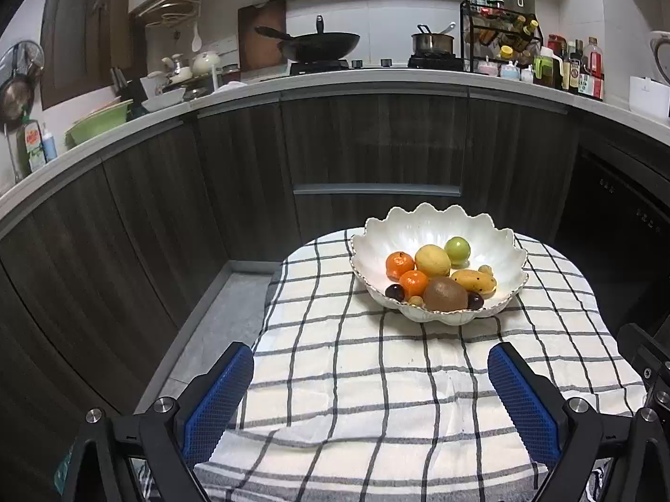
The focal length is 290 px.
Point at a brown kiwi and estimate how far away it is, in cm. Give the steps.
Position in the image: (445, 295)
Edges: (423, 294), (467, 294)
Apparent span = 467 − 423 = 44 px
Physical span ≈ 6.3 cm
Depth = focal length × physical span / apparent span = 290 × 6.3 / 44 = 41.5 cm
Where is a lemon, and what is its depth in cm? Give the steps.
Position in the image: (433, 261)
Edges: (415, 262), (450, 259)
Apparent span = √((450 − 415)² + (262 − 259)²) = 35 px
Physical span ≈ 5.7 cm
Depth = focal length × physical span / apparent span = 290 × 5.7 / 35 = 47.2 cm
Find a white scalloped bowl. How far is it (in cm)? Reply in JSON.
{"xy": [508, 254], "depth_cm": 46.3}
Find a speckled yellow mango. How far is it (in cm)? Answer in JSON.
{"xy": [475, 280], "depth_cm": 41.3}
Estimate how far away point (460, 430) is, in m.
0.28
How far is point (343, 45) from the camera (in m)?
0.88
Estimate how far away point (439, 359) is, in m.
0.36
